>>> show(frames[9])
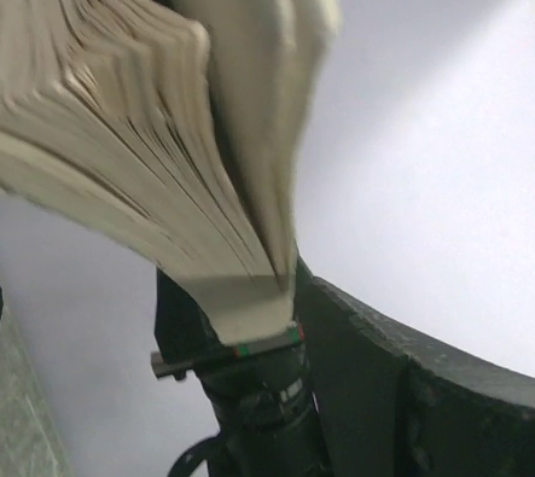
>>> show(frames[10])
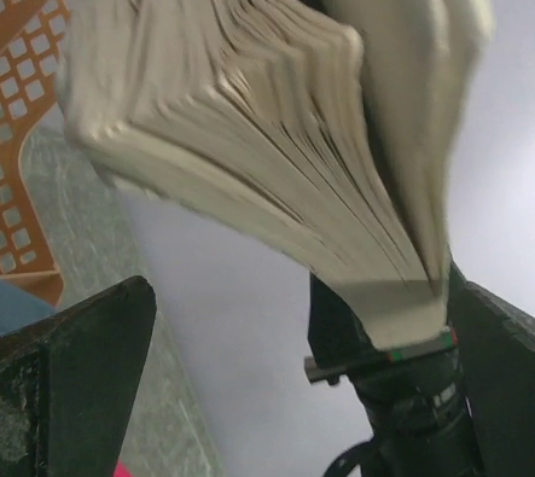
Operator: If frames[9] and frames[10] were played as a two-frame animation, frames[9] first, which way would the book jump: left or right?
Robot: right
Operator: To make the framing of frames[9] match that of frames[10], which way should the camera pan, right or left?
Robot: left
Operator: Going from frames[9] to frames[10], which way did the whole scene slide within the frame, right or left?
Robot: right
